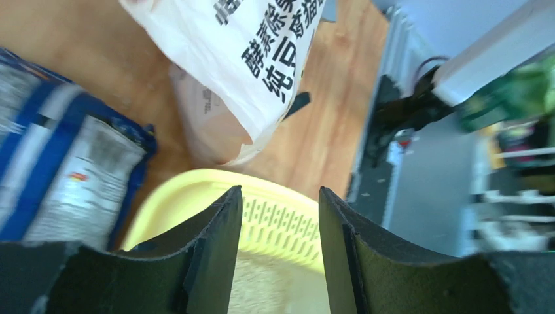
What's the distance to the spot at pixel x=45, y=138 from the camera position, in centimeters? about 23.1 cm
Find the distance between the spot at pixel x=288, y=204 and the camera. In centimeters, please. about 32.1 cm
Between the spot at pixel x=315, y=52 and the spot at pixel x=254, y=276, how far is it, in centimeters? about 38.6 cm
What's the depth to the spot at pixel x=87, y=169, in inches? about 9.5 in
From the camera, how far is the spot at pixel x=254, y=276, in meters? about 0.384 m
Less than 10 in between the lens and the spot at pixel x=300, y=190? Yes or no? no
